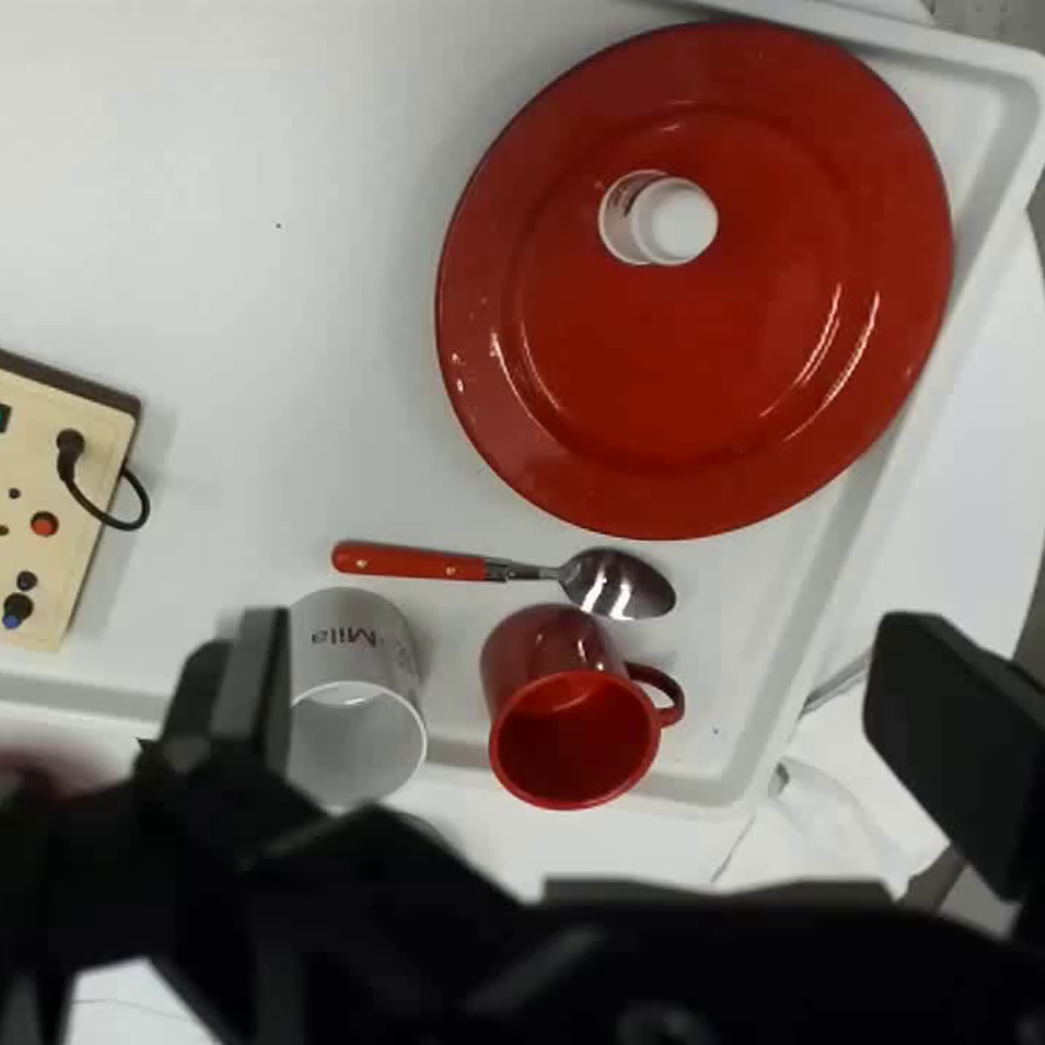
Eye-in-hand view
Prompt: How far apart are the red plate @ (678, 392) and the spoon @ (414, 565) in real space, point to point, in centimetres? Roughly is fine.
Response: 17

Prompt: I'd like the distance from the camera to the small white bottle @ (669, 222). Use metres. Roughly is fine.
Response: 0.47

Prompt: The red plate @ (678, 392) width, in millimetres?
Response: 259

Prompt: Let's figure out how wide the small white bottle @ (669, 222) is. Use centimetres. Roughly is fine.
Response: 4

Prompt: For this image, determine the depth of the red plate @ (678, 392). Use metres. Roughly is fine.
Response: 0.57

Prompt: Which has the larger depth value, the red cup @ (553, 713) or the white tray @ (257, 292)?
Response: red cup

